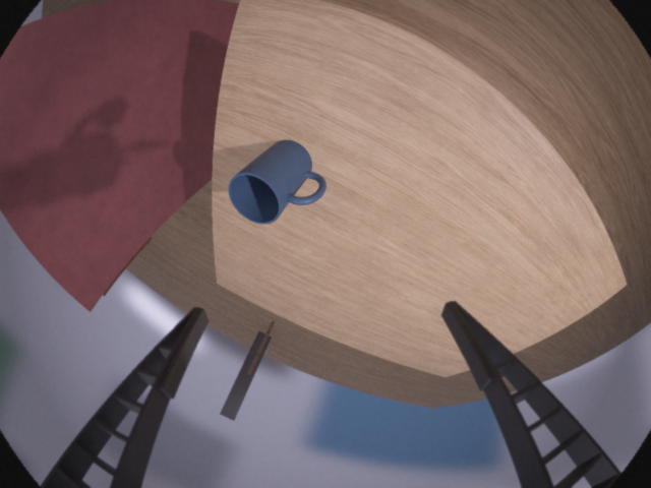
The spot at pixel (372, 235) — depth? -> 38.6 cm
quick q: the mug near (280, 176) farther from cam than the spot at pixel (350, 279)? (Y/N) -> N
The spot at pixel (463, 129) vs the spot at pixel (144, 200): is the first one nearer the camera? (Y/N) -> Y
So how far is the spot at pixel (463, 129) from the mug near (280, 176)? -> 23.0 cm
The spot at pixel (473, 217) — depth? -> 30.0 cm
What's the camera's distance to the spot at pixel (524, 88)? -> 50.6 cm
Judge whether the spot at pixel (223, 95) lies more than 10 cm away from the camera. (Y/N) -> Y
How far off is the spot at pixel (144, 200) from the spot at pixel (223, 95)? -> 57.3 cm
